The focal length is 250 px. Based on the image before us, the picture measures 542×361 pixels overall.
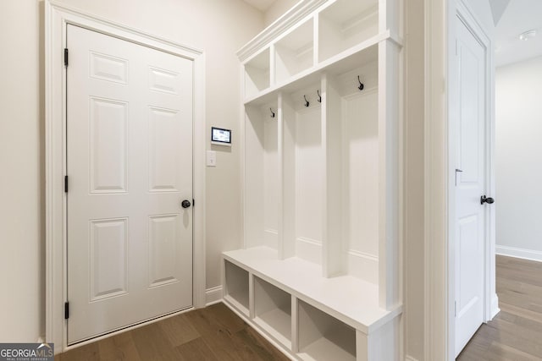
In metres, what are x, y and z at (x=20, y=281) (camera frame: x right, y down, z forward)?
(-1.20, 0.48, 1.19)

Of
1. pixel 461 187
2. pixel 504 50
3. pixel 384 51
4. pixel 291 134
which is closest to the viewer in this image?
pixel 384 51

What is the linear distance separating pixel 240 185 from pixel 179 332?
4.14ft

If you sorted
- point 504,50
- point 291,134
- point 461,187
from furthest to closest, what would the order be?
1. point 504,50
2. point 291,134
3. point 461,187

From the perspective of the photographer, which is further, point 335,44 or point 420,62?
point 335,44

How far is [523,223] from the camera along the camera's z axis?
337 cm

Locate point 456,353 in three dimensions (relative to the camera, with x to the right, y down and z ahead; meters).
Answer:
(1.15, 1.08, 1.53)

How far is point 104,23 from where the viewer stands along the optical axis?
1717mm

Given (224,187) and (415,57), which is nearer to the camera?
(415,57)

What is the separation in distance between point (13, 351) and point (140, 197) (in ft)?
3.34

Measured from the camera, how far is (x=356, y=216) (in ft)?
5.56

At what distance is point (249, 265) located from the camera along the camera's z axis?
1.93 m

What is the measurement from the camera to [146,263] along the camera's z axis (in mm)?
1896

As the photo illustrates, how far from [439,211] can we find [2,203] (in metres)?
1.95

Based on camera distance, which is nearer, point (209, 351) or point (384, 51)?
point (384, 51)

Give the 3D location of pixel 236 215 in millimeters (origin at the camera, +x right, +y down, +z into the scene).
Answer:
(-330, 334, 2373)

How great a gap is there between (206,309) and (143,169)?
4.19ft

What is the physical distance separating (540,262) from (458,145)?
3076mm

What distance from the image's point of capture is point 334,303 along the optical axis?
1329mm

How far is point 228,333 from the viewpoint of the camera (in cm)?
177

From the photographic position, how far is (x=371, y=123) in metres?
1.61

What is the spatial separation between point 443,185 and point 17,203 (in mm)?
2089

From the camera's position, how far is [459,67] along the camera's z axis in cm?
157
